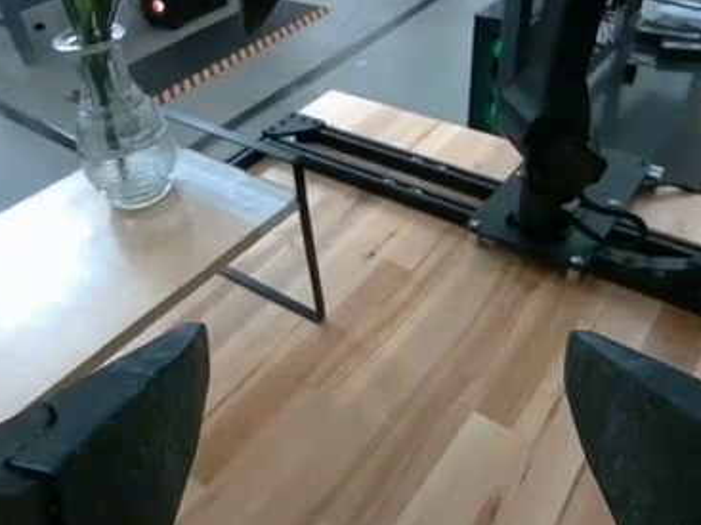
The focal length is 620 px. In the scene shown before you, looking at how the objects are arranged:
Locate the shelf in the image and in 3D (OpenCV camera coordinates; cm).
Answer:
(12,287), at (-23.7, 1.7, 42.8)

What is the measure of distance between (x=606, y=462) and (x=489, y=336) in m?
0.474

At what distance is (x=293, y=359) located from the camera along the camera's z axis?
1.816 feet

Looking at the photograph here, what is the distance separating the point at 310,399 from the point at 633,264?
32.5 centimetres

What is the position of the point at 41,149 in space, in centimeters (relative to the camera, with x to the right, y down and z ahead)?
(-128.8, -46.9, 253.4)

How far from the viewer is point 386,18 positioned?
10.912 feet

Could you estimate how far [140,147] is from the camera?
0.440 metres

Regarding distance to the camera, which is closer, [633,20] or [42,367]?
[42,367]

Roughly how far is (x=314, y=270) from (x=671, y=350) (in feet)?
1.033

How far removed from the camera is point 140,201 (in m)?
0.465

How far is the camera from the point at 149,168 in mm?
453

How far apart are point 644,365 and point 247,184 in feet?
1.441

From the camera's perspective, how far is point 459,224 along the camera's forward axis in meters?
0.679

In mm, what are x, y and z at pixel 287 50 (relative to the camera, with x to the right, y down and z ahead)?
(-318, -1065, 3083)

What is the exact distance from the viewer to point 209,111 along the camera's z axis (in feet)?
8.737

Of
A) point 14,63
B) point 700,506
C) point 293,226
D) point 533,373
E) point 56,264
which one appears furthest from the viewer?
point 14,63

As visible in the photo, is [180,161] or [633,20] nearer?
[180,161]

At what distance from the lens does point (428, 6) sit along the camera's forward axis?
11.178ft
